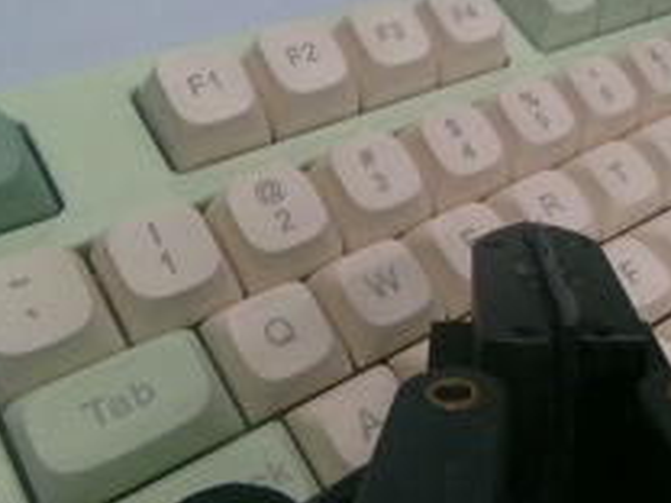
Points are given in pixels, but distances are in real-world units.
Query: Measure the straight-line distance from point (259, 465) to point (220, 301).
Result: 1.1 inches
Query: Okay, point (475, 178) versus point (259, 465): which one's closer to the camera?
Result: Point (259, 465)
Query: Could you check if point (437, 117) is closer to the camera than 3 inches? (yes/no)
Result: No
Query: How distant is point (475, 178) from point (162, 307)?
Result: 2.3 inches
